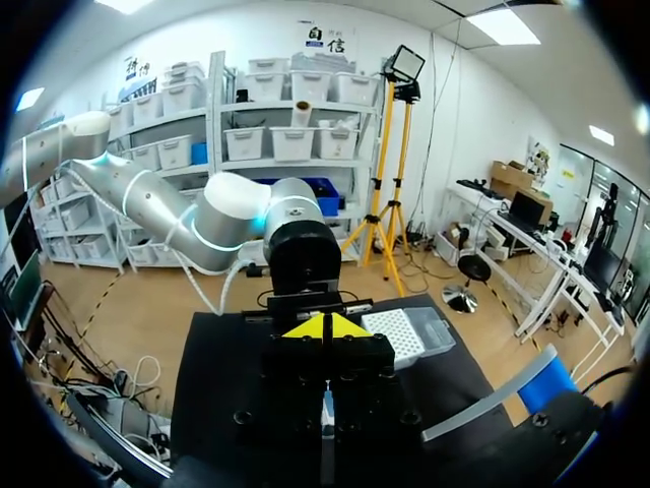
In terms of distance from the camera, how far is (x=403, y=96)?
1.38 meters

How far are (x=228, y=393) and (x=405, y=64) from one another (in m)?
1.73

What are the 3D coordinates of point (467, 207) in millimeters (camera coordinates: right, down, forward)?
(1812, -398, 2371)

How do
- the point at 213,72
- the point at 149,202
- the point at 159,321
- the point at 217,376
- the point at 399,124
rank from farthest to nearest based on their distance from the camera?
1. the point at 399,124
2. the point at 159,321
3. the point at 213,72
4. the point at 217,376
5. the point at 149,202

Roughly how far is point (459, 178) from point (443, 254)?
103.5 centimetres

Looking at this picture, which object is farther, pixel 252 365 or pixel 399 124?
pixel 399 124

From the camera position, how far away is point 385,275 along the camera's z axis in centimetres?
189.7

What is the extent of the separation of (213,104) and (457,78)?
8.377 ft

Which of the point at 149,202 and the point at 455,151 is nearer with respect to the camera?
the point at 149,202

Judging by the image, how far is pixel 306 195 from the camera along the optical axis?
32.8 cm

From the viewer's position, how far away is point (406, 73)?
1055 mm

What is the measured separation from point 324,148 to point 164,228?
1.30 meters

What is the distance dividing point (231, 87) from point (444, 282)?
8.636 ft

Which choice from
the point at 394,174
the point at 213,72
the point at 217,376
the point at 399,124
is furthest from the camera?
the point at 394,174

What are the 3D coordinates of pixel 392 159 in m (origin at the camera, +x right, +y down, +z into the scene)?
(0.645, -0.808, 2.024)

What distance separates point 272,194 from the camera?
1.092ft

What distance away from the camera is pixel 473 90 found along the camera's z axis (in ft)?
5.68

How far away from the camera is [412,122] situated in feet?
6.16

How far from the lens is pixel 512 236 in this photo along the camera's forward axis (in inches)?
84.95

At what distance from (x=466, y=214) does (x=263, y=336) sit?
284.9 centimetres

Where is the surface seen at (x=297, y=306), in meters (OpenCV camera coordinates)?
(-0.030, 0.064, 0.192)

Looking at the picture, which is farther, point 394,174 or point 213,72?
point 394,174

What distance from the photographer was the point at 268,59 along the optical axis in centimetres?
107.0
